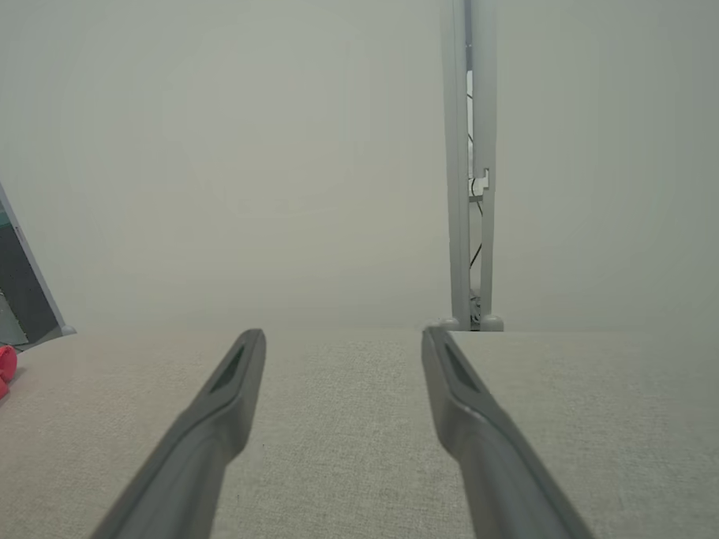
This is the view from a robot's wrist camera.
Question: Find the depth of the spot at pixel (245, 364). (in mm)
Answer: 87 mm

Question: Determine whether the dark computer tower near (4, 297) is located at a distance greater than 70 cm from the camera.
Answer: Yes

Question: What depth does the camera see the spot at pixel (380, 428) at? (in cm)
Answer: 27.8 cm

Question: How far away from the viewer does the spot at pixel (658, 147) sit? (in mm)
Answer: 560 mm

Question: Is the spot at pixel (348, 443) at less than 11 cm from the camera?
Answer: No

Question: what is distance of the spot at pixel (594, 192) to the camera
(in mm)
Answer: 598 mm

